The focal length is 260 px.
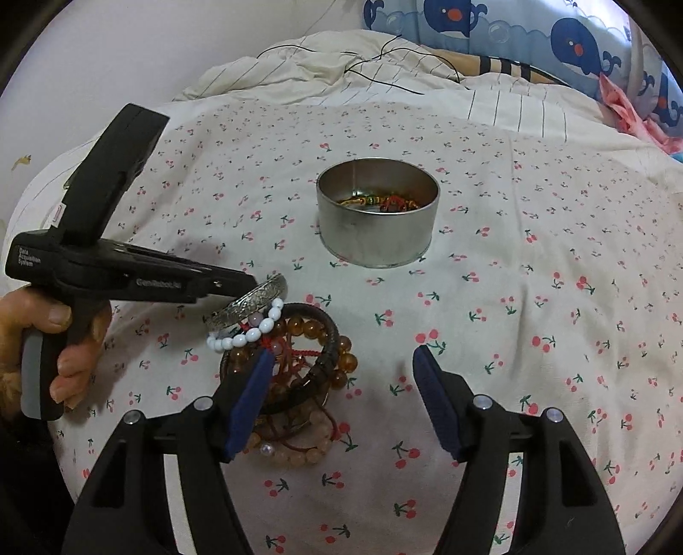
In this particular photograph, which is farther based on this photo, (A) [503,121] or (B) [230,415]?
(A) [503,121]

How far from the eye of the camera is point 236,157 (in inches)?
13.35

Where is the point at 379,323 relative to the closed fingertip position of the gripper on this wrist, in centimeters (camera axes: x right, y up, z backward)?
(2.2, 1.3, -3.4)

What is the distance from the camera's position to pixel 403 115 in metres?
0.393

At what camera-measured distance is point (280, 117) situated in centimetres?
49.1

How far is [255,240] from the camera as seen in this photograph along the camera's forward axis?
0.231 metres

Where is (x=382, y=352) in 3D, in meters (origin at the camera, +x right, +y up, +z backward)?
(0.024, -0.040, -0.153)

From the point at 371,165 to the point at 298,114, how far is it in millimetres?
401

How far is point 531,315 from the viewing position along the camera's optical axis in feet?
0.452

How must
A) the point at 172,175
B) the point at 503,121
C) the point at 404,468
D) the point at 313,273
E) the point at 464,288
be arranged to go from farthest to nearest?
the point at 503,121, the point at 172,175, the point at 313,273, the point at 464,288, the point at 404,468

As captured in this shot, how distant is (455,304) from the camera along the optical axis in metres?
0.162

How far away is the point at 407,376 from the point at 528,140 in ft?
1.361

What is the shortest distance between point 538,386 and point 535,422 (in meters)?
0.073

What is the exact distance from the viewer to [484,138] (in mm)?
310

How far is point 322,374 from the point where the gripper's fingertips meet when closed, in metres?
0.017

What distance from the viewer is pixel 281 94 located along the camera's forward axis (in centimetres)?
56.2

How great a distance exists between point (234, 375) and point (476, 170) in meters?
0.323

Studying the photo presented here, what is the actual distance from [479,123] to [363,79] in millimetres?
394

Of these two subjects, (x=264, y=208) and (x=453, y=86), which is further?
(x=453, y=86)

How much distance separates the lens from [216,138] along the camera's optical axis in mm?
407

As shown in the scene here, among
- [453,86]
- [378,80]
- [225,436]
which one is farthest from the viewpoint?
[378,80]

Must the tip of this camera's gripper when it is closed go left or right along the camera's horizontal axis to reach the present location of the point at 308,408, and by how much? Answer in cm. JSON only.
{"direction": "left", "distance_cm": 2.0}

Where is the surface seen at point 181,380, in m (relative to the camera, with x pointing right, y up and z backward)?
(-0.111, -0.064, -0.148)

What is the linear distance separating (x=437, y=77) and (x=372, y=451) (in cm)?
83.5

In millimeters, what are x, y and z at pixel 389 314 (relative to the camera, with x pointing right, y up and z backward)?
(30, -18, -165)

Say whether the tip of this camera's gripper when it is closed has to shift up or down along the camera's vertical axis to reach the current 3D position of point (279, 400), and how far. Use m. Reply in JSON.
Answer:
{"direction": "down", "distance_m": 0.024}

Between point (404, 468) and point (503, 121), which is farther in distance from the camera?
point (503, 121)
